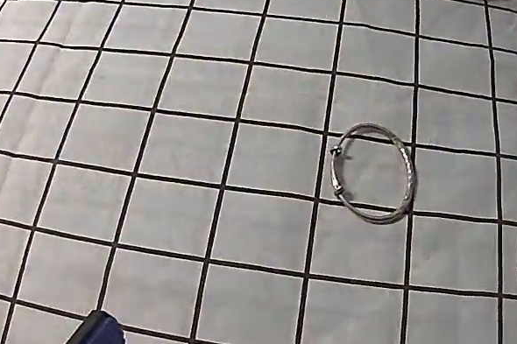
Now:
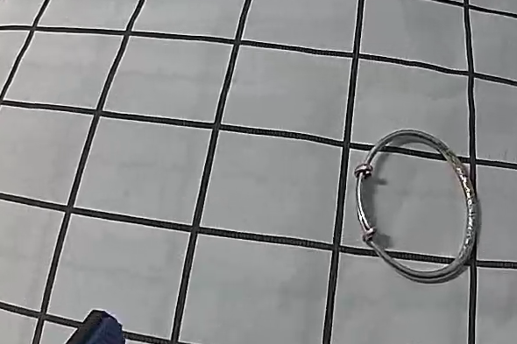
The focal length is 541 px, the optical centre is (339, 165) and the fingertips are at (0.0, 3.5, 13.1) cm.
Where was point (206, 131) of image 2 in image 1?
[228, 123]
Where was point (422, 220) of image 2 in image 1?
[376, 183]
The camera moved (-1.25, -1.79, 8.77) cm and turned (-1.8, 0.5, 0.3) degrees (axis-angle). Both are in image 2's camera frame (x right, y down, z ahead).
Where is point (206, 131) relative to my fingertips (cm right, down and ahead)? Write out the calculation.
Same point in image 1: (228, 123)
Lens distortion: small
Without the rotation = (228, 123) rotated by (1.8, -0.5, -0.3) degrees = (222, 106)
Shift in y = 106 - 131 = -25 px
Pixels from centre = 106 - 165 = -59 px
Depth = (focal length * move down - pixels from centre * move ahead) / shift = (541 * (-1.79) - (-59) * 8.77) / (-25) = (-968.39 - (-517.43)) / (-25) = -450.96 / (-25) = 18.0 cm
Right of the camera = (x - centre x) * depth / focal length = (206 - 339) * 18.0 / 541 = -4.4 cm
Down from the camera = (y - centre y) * depth / focal length = (131 - 165) * 18.0 / 541 = -1.1 cm
Offset = (right, down, depth) - fingertips = (-4.4, -1.1, 18.0) - (0.0, 3.5, 13.1) = (-4.4, -4.6, 4.9) cm
Between the fingers? no
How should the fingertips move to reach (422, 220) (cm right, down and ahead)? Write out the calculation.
Same point in image 1: (376, 183)
Lens distortion: small
Without the rotation = (376, 183) rotated by (1.8, -0.5, -0.3) degrees = (371, 166)
Shift in y = 166 - 220 = -54 px
Pixels from centre = 166 - 165 = 1 px
Depth = (focal length * move down - pixels from centre * move ahead) / shift = (541 * (-1.79) - 1 * 8.77) / (-54) = (-968.39 - 8.77) / (-54) = -977.16 / (-54) = 18.1 cm
Right of the camera = (x - centre x) * depth / focal length = (422 - 339) * 18.1 / 541 = 2.8 cm
Down from the camera = (y - centre y) * depth / focal length = (220 - 165) * 18.1 / 541 = 1.8 cm
Offset = (right, down, depth) - fingertips = (2.8, 1.8, 18.1) - (0.0, 3.5, 13.1) = (2.8, -1.7, 5.0) cm
Between the fingers? no
